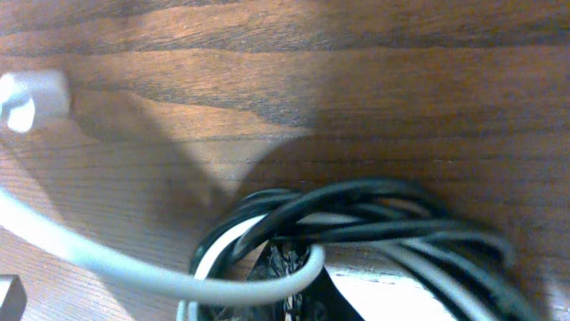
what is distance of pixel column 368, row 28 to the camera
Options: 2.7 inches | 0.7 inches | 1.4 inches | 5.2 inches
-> 2.7 inches
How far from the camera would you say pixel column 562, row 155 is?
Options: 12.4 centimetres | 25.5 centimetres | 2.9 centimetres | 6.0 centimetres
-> 6.0 centimetres
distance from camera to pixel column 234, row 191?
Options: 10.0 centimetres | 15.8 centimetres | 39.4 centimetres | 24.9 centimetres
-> 10.0 centimetres
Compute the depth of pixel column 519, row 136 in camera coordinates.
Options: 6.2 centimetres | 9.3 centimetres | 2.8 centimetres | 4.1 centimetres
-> 6.2 centimetres
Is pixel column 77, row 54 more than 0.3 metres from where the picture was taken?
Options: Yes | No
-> No
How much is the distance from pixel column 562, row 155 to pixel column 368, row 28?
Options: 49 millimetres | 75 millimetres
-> 49 millimetres
